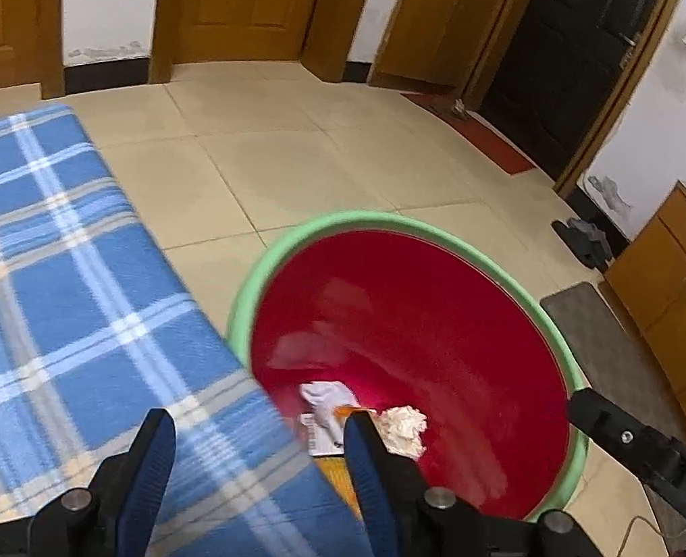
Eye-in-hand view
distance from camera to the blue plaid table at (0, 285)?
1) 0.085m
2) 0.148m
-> 2
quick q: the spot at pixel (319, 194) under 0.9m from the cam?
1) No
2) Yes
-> 1
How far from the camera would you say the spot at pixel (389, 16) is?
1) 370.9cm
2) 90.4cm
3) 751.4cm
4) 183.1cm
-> 4
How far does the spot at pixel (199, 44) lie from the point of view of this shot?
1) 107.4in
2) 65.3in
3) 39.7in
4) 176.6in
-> 2
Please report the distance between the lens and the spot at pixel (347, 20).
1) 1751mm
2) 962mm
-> 1
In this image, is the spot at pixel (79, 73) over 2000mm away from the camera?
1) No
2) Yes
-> 1
